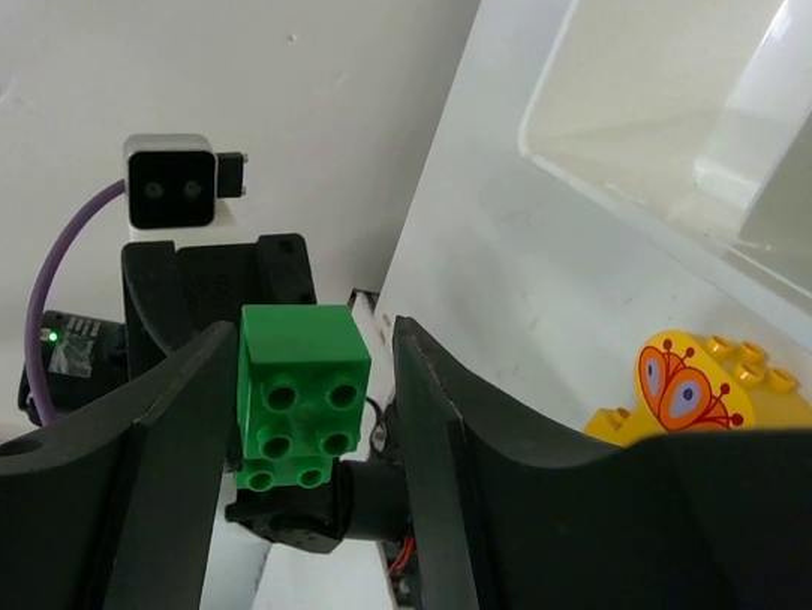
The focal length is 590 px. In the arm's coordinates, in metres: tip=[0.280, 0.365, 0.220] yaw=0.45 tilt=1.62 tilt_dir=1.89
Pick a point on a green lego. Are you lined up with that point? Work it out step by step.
Green lego: pixel (304, 355)
Where the gripper would land if lowered vertically: (366, 343)
Error right in the image ≈ -0.004 m
Error up in the image ≈ -0.006 m
Image right, in the arm's axes = (cos(yaw), sin(yaw)) = (cos(0.45), sin(0.45)) = (0.900, 0.435)
Image up, in the arm's axes = (-sin(yaw), cos(yaw)) = (-0.435, 0.900)
Move = error right × image right + error up × image up = -0.004 × (0.900, 0.435) + (-0.006) × (-0.435, 0.900) = (-0.001, -0.007) m
New position = tip + move = (0.280, 0.365) + (-0.001, -0.007) = (0.279, 0.358) m
Distance to move = √((-0.001)² + (-0.007)²) = 0.007 m
Lined up (within 0.02 m)? 0.007 < 0.02, so yes
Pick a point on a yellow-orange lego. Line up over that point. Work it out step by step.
Yellow-orange lego: pixel (697, 384)
Where the gripper would land if lowered vertically: (366, 343)
Error right in the image ≈ -0.022 m (measured parallel to the ground, though from here the point appears right of the landing spot)
Error up in the image ≈ 0.036 m (measured parallel to the ground, though from here the point appears below the landing spot)
Image right, in the arm's axes = (cos(yaw), sin(yaw)) = (cos(0.45), sin(0.45)) = (0.900, 0.435)
Image up, in the arm's axes = (-sin(yaw), cos(yaw)) = (-0.435, 0.900)
Move = error right × image right + error up × image up = -0.022 × (0.900, 0.435) + 0.036 × (-0.435, 0.900) = (-0.035, 0.023) m
New position = tip + move = (0.280, 0.365) + (-0.035, 0.023) = (0.245, 0.388) m
Distance to move = √((-0.035)² + 0.023²) = 0.042 m
Lined up to begin with (within 0.02 m)? 0.042 ≥ 0.02, so no
